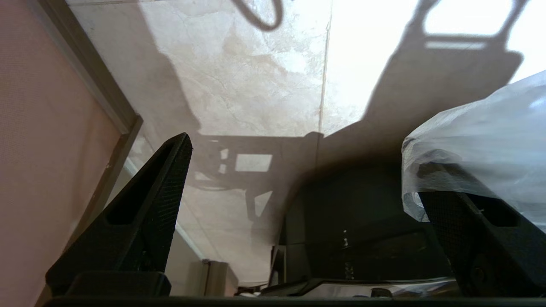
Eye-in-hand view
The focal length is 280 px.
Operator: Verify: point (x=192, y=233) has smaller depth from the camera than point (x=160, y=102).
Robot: No.
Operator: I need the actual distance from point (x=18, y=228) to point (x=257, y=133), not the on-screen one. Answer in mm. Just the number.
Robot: 324
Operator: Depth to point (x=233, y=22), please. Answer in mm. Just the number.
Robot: 329
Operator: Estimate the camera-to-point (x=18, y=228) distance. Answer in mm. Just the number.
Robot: 275
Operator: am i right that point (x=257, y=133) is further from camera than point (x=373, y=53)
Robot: Yes.
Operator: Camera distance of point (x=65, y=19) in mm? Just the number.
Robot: 316
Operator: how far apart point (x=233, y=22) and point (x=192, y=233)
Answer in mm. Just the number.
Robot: 616
